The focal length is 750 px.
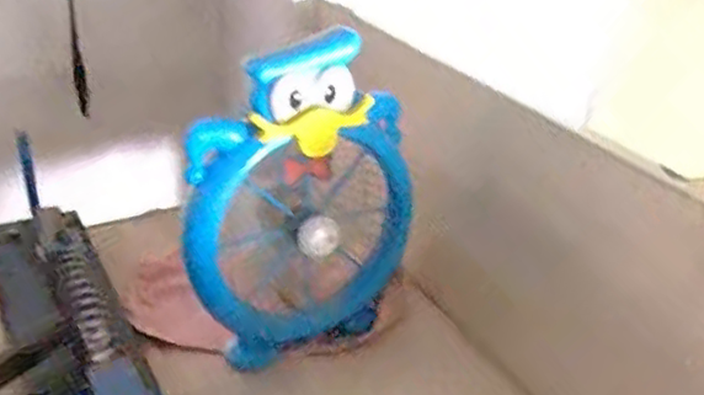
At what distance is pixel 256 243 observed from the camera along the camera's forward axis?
2.366 ft

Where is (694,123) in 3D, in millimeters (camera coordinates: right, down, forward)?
(960, -207, 2088)

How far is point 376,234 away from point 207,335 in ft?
0.69

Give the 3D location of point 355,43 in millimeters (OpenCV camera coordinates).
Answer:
(3, -133, 646)

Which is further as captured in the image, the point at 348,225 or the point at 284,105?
the point at 348,225

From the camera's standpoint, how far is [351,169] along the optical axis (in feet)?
2.38

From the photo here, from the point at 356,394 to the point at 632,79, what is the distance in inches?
60.28

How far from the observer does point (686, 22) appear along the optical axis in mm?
1915

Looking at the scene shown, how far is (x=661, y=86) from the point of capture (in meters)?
2.03

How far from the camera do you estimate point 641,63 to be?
6.485 ft

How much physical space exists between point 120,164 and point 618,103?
1.31 m

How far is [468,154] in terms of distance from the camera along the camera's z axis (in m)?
0.75

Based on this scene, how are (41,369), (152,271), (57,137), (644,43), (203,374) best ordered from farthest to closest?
(644,43), (57,137), (152,271), (203,374), (41,369)

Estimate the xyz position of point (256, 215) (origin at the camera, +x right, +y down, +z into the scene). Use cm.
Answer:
(-9.0, 1.7, 70.7)

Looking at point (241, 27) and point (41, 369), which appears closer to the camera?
point (41, 369)

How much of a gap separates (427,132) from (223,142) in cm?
21.2

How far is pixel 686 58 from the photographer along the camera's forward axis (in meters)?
1.99

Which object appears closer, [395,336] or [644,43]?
[395,336]

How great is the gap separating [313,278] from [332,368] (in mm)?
95

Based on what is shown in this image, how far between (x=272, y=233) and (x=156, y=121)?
0.85 metres

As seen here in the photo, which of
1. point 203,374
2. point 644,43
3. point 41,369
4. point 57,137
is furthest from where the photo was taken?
point 644,43

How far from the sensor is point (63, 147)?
139.9 cm

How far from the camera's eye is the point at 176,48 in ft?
4.67
